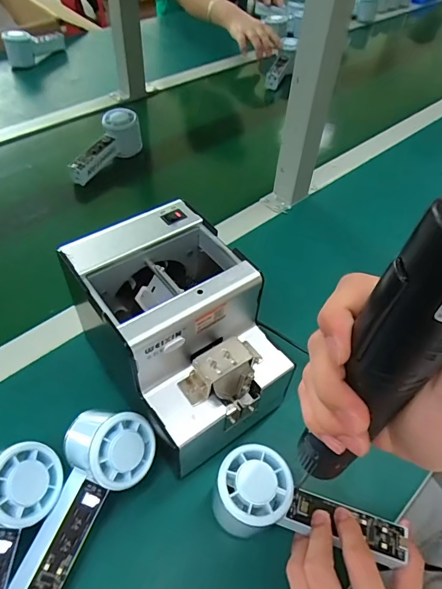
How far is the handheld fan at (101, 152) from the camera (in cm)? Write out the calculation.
Edge pixels: (68, 167), (139, 124)
True span ≈ 13.7 cm
Apparent span = √((139 − 68)² + (167 − 124)²) = 83 px
Focal length ≈ 410 px
Distance = focal length × true span ÷ apparent span = 410 × 13.7 ÷ 83 = 67.7 cm
